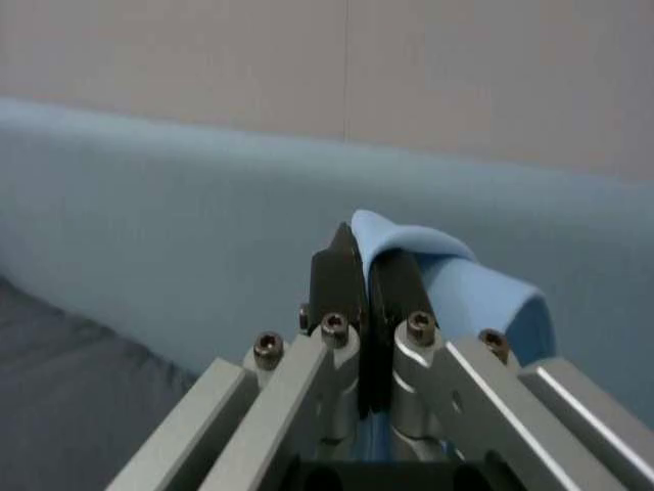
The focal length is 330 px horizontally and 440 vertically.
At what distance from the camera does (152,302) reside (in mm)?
718

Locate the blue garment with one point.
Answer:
(450,271)
